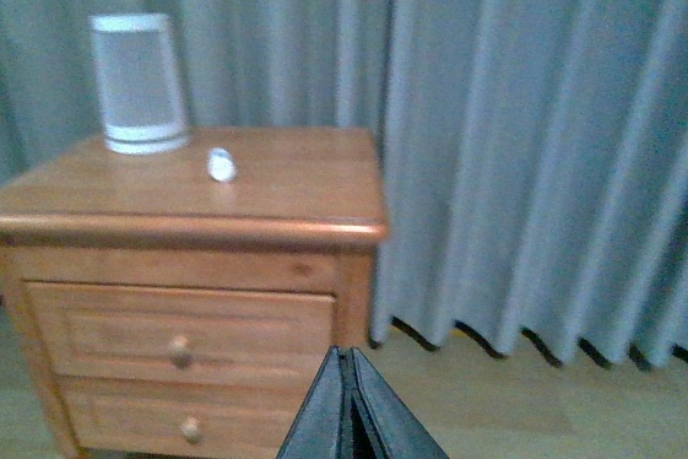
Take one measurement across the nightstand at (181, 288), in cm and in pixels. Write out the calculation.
Real size ≈ 45.0 cm
Edges: (164, 152), (204, 456)
Size in pixels = √((204 - 164)² + (456 - 152)²) = 307 px
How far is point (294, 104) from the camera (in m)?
0.87
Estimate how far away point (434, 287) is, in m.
1.01
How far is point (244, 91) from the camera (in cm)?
88.9
